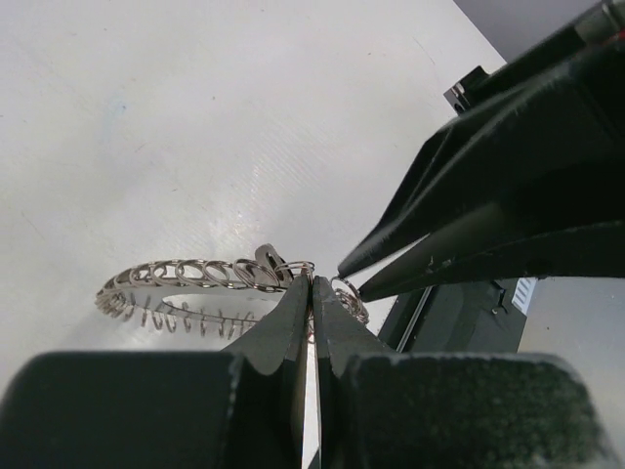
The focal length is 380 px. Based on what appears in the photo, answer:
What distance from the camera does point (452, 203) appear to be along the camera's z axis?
131mm

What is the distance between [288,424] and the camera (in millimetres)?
67

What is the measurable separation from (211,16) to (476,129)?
1.078 ft

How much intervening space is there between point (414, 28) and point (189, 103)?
0.338 metres

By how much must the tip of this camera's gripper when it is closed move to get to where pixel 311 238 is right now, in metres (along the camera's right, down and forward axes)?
(-0.002, -0.019, 0.208)

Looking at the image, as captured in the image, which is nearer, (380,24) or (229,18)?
(229,18)

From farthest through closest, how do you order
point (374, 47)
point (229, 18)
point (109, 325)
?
point (374, 47), point (229, 18), point (109, 325)

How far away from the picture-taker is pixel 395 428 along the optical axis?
3.0 cm

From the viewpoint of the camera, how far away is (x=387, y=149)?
42.8 centimetres

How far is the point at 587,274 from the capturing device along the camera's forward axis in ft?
0.383

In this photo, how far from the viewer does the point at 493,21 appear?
604mm

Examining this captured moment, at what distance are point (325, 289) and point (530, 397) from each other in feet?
0.323

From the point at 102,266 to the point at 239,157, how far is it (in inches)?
5.70

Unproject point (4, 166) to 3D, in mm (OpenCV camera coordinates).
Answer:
(-214, -51, 261)

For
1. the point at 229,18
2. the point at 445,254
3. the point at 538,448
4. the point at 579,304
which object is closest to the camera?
the point at 538,448

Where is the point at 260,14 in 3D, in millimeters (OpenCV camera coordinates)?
(-57, -236, 395)

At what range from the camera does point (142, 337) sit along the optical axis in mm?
275

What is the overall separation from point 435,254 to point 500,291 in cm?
34.8

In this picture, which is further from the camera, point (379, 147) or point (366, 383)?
point (379, 147)

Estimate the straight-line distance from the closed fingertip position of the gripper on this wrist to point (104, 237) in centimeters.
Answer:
20.1

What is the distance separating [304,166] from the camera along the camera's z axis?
0.374 meters

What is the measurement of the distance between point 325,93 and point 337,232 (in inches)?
6.05

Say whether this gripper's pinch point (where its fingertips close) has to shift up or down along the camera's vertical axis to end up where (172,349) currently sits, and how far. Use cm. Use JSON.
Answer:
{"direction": "down", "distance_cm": 6.3}

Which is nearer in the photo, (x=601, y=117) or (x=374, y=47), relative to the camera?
(x=601, y=117)

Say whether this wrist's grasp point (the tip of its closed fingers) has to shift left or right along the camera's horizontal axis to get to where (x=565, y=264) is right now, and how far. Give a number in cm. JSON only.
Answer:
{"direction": "right", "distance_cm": 8.1}

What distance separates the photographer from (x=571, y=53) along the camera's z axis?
0.392 feet

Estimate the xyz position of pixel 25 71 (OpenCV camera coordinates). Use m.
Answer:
(-0.215, -0.126, 0.282)
